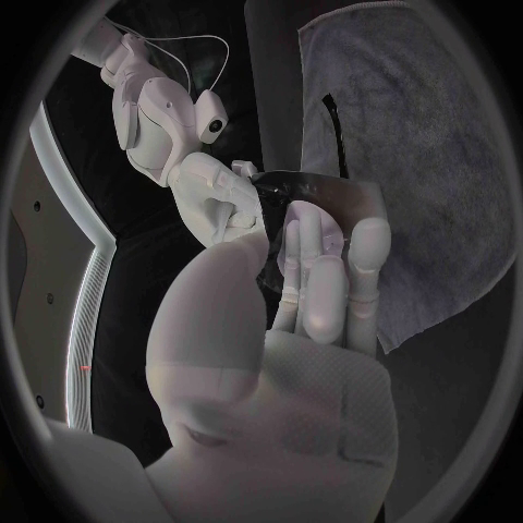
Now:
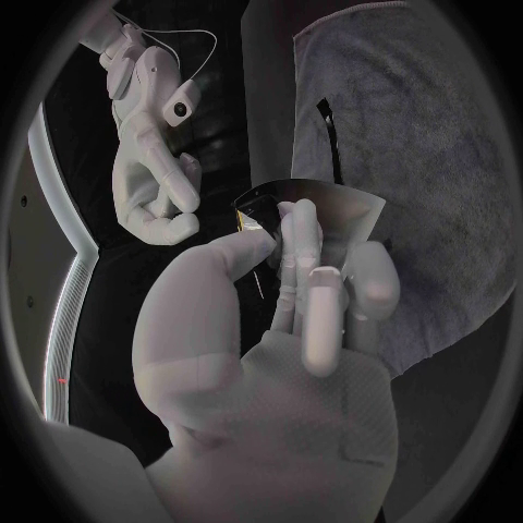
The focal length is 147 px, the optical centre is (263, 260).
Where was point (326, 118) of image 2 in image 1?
[331, 111]
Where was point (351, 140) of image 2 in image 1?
[353, 133]
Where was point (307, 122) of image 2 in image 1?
[314, 113]
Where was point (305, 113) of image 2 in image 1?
[312, 105]
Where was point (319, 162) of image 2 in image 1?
[326, 152]
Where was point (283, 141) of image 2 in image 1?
[293, 128]
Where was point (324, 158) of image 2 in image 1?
[330, 148]
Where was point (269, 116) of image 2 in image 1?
[278, 103]
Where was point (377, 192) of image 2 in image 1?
[376, 181]
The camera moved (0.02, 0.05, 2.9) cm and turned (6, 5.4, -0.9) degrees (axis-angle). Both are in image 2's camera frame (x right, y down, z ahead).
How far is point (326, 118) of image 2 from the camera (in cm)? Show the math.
Same point in image 1: (331, 111)
Lens distortion: too large to triangulate
Depth by eye ~ 14.3 cm
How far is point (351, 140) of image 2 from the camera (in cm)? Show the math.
Same point in image 1: (353, 133)
Lens distortion: too large to triangulate
Depth by eye ~ 12.4 cm
